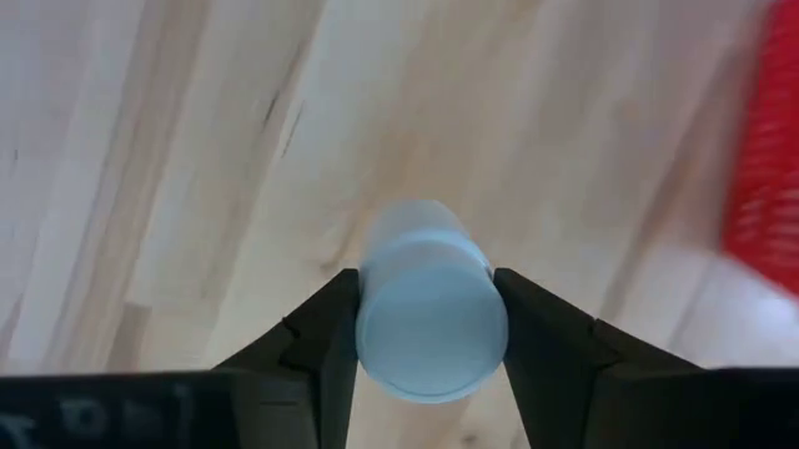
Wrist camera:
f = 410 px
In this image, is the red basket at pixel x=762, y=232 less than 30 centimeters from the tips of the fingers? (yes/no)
yes
